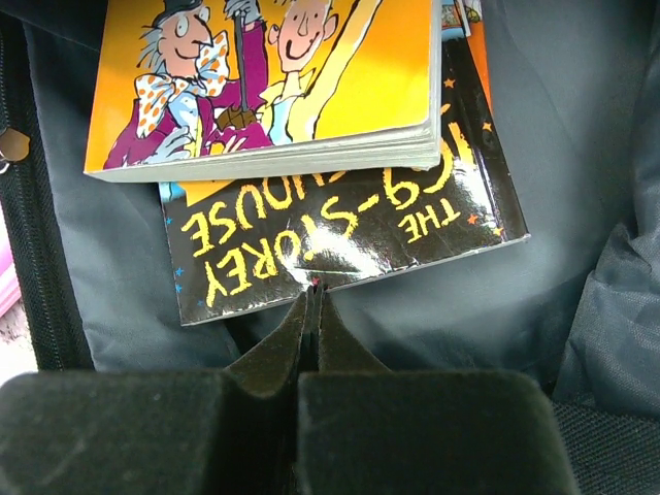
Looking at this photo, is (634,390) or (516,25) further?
(516,25)

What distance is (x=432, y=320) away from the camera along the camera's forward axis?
165mm

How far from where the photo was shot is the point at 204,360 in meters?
0.16

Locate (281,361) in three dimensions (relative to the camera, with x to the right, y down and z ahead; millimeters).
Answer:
(-11, 24, 87)

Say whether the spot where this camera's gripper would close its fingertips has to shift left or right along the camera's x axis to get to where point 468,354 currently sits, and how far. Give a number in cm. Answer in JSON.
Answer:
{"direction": "right", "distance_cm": 6.2}

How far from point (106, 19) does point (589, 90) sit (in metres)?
0.19

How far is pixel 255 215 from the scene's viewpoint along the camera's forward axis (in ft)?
0.50

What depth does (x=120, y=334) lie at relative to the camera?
5.80 inches

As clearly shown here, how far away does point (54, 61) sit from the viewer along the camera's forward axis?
15.1 cm

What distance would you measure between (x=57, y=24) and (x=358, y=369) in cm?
16.9

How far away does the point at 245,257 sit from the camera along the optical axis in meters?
0.15

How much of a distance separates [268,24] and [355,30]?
3.2 cm

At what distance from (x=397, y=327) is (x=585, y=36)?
0.14m

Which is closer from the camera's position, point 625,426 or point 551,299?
point 625,426

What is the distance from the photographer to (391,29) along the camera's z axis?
4.65 inches

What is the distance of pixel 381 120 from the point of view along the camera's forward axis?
11.4 centimetres

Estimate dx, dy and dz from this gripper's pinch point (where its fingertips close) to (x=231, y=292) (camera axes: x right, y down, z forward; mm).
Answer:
(-32, -4, 4)

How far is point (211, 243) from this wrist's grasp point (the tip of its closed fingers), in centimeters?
4.7

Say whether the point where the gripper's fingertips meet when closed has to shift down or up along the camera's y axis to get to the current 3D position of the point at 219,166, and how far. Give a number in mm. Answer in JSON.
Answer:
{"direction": "up", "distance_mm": 48}

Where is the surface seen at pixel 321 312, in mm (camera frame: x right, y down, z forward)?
(-4, 19, 123)

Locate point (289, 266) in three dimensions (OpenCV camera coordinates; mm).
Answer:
(-16, 6, 148)

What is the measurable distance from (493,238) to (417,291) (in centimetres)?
4.8

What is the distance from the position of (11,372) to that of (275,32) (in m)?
0.26

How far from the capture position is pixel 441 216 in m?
0.13

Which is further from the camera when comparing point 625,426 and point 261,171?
point 261,171
